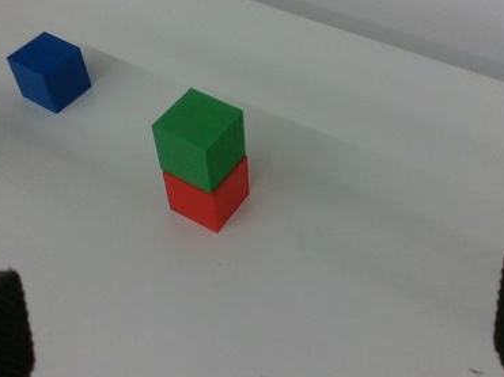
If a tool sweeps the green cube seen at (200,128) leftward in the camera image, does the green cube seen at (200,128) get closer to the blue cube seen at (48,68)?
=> Yes
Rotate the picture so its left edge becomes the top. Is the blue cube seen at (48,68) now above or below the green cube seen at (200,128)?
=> Above
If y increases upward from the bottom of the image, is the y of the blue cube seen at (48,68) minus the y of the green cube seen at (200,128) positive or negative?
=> Positive
